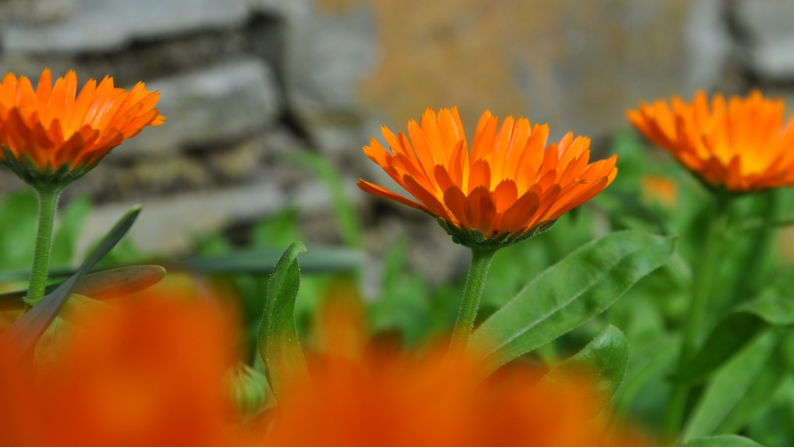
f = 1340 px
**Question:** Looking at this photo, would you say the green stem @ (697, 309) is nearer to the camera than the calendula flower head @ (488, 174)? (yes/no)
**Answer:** no

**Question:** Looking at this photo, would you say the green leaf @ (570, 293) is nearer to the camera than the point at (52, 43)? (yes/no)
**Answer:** yes

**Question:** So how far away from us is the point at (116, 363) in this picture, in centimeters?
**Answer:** 17.8

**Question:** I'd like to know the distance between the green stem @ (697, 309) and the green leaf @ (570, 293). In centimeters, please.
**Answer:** 8.3

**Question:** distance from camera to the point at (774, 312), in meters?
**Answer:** 0.335

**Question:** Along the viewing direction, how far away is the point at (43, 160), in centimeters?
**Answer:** 26.3

